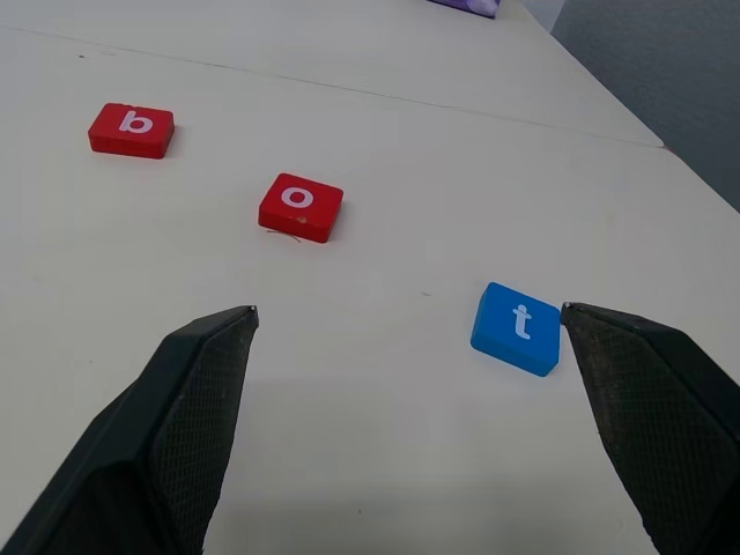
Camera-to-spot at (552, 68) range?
47.1 cm
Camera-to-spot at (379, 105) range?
31.0 cm
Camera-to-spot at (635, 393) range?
7.7 cm
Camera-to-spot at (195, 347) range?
7.4 cm
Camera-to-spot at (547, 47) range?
52.8 cm
